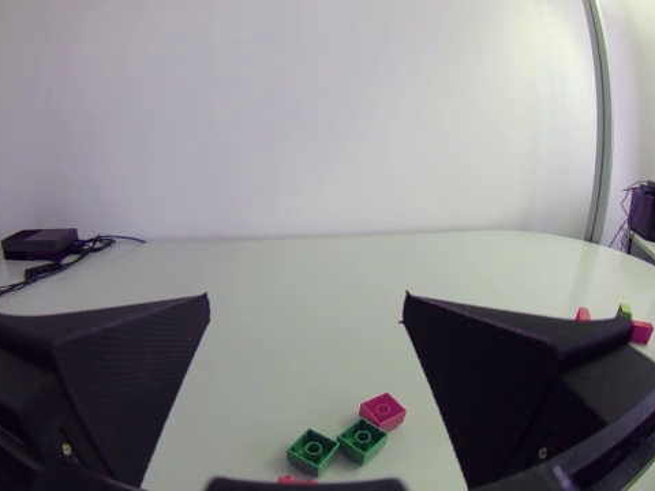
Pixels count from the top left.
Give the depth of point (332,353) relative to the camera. 373 millimeters
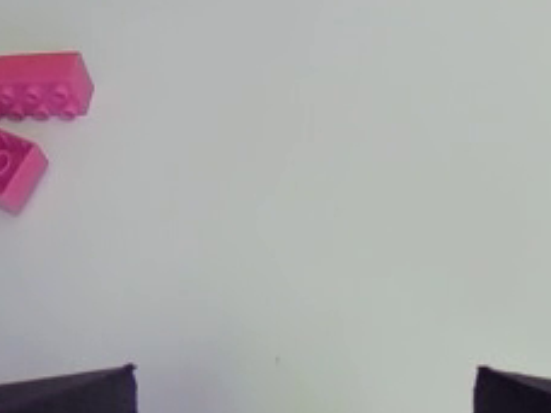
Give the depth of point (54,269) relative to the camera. 243 millimeters
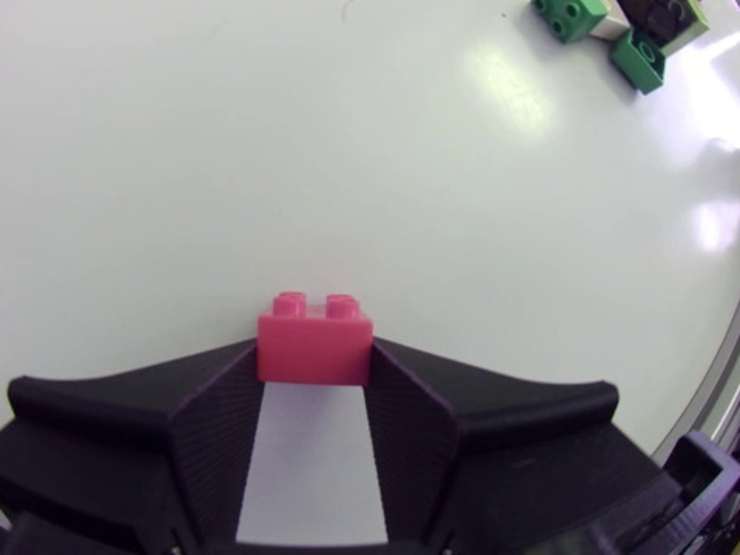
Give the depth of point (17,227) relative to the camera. 113 millimeters
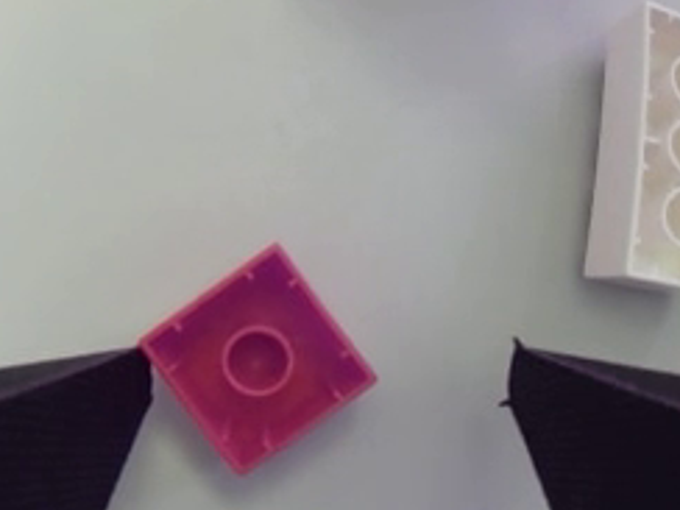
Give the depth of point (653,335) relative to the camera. 146 millimeters
